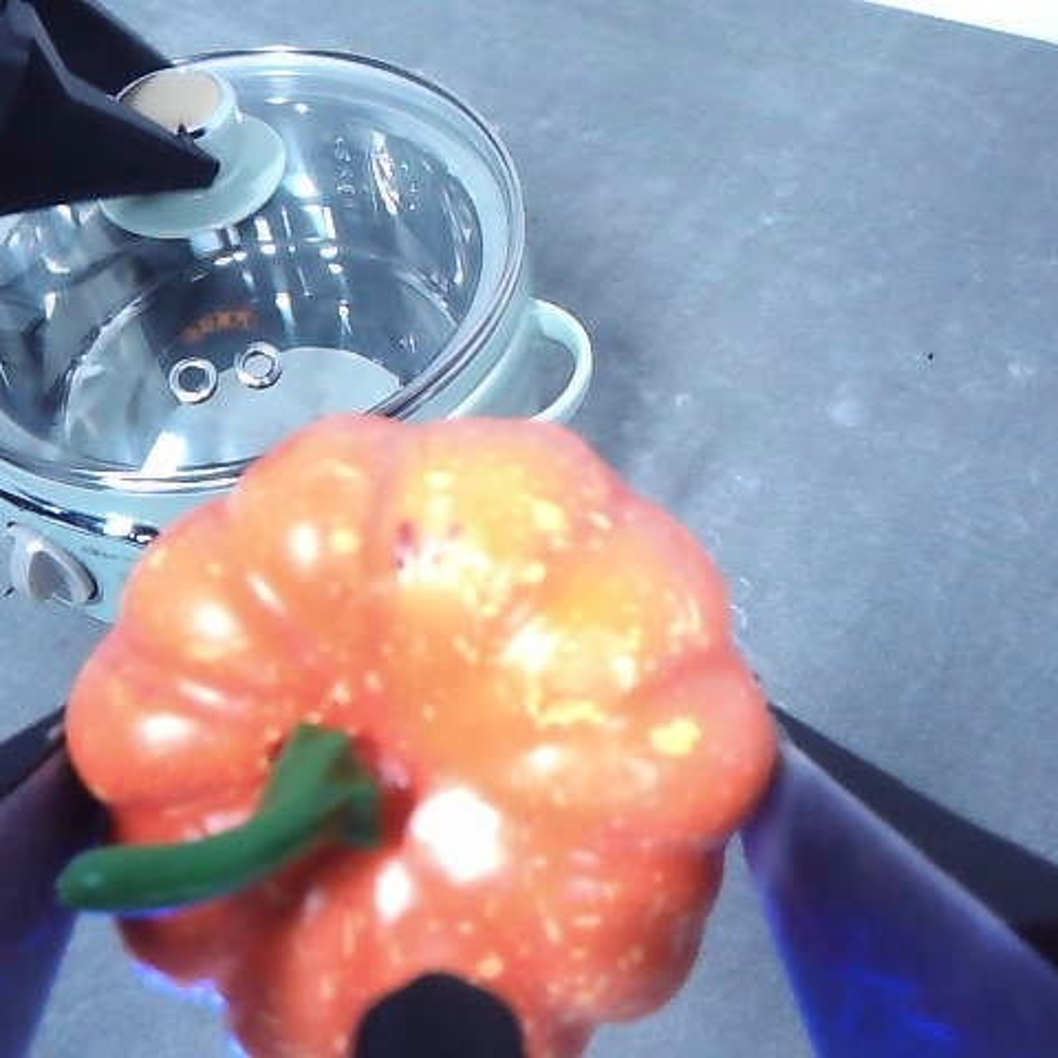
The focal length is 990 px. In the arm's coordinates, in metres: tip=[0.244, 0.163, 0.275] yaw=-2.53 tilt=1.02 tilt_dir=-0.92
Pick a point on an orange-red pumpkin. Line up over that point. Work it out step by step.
Orange-red pumpkin: at (428, 730)
Going straight down, the gripper lands at: (422, 717)
Gap right in the image ≈ 0.002 m
Gap up in the image ≈ -0.018 m
Image right, in the arm's axes = (cos(yaw), sin(yaw)) = (cos(-2.53), sin(-2.53)) = (-0.819, -0.574)
Image up, in the arm's axes = (-sin(yaw), cos(yaw)) = (0.574, -0.819)
Move = gap right × image right + gap up × image up = 0.002 × (-0.819, -0.574) + (-0.018) × (0.574, -0.819) = (-0.012, 0.014) m
Target = tip + move = (0.244, 0.163) + (-0.012, 0.014) = (0.232, 0.177) m
Distance to move = √((-0.012)² + 0.014²) = 0.018 m
Lined up before moving (within 0.02 m)? 0.018 < 0.02, so yes
